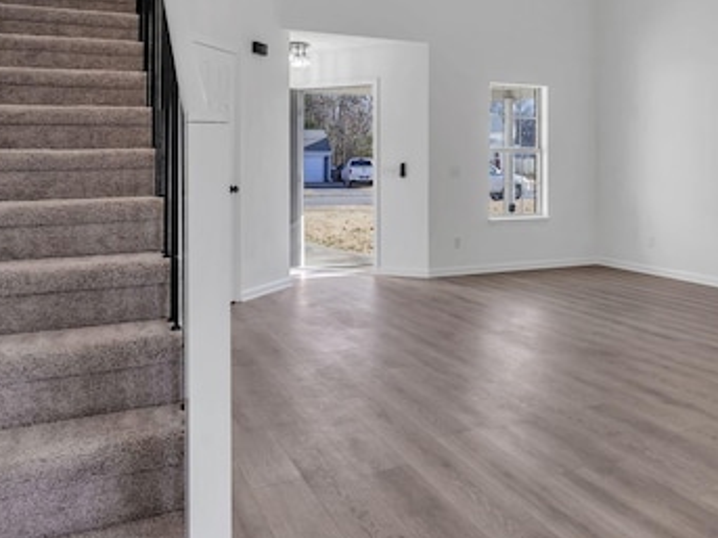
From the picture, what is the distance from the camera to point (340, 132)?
1336 centimetres

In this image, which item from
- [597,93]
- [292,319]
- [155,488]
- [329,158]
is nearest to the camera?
[155,488]

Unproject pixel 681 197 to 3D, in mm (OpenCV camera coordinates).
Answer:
(3604, -811, 6595)

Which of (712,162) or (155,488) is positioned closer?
(155,488)

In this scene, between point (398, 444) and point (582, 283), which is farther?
point (582, 283)

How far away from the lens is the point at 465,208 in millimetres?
7081

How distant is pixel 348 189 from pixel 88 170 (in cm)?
1113

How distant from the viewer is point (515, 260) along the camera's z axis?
745 centimetres

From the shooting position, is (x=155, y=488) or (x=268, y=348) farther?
(x=268, y=348)

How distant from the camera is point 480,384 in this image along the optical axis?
349 centimetres

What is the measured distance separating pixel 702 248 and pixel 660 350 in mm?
2975

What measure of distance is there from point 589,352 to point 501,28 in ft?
14.9

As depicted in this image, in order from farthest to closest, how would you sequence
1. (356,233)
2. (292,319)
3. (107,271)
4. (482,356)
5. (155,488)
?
(356,233), (292,319), (482,356), (107,271), (155,488)

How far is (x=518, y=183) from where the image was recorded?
7478mm

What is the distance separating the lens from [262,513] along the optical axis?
220 centimetres

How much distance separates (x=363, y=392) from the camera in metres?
3.36

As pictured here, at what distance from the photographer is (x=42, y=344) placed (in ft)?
6.06

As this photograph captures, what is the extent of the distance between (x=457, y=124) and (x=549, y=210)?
1701mm

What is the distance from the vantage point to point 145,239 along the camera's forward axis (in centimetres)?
233

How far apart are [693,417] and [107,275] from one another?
2.73 metres

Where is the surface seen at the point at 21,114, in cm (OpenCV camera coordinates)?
(-147, -69, 261)

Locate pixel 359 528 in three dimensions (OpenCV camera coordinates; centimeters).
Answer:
(0, 85, 210)

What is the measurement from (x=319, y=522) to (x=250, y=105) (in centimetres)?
428
